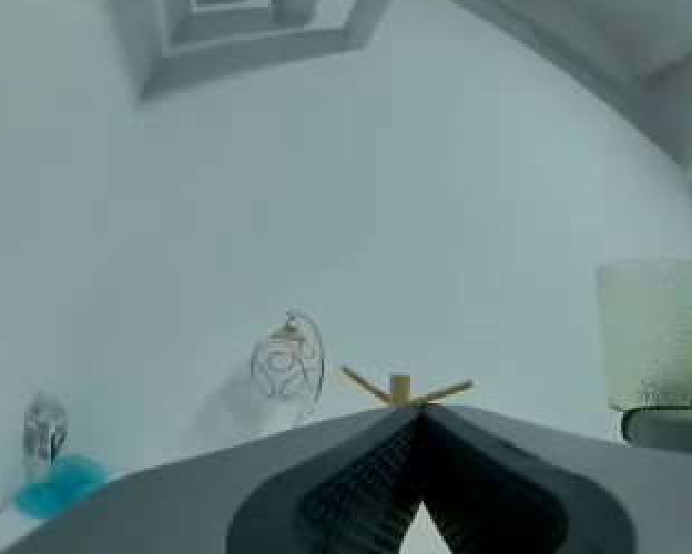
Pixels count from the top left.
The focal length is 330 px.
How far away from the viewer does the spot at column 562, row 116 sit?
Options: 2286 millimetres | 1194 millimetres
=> 1194 millimetres
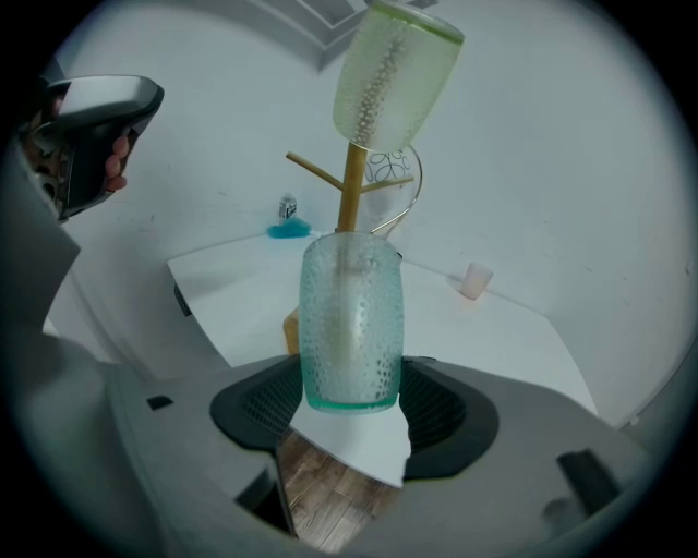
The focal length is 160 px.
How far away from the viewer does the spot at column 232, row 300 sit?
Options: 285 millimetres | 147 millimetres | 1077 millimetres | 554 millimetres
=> 285 millimetres
